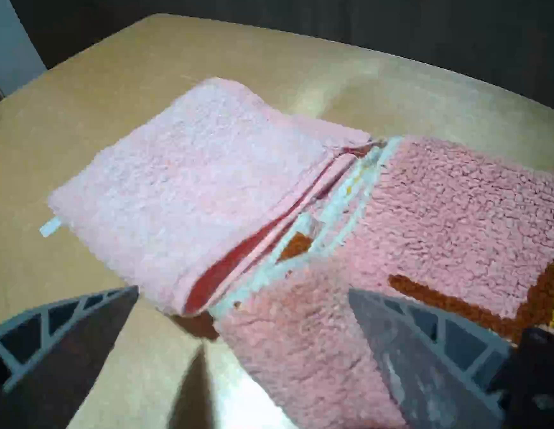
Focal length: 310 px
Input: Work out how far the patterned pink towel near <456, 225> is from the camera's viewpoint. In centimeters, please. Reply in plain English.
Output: The patterned pink towel near <456, 225> sits 13.5 centimeters from the camera.
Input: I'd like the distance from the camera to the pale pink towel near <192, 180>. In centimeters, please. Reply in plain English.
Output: The pale pink towel near <192, 180> appears at a camera distance of 20.3 centimeters.
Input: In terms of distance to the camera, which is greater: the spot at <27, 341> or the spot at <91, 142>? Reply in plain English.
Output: Measured from the camera, the farther of the spot at <27, 341> and the spot at <91, 142> is the spot at <91, 142>.
